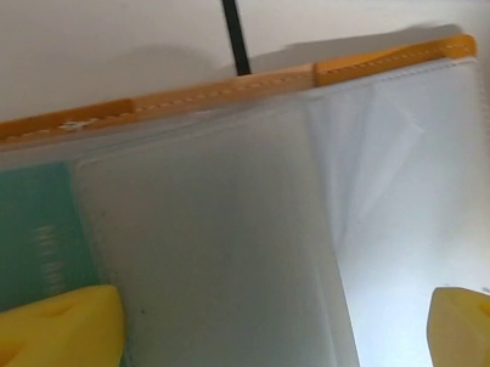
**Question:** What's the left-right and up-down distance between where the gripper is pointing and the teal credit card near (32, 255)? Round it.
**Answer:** Left by 2 inches / up by 0 inches.

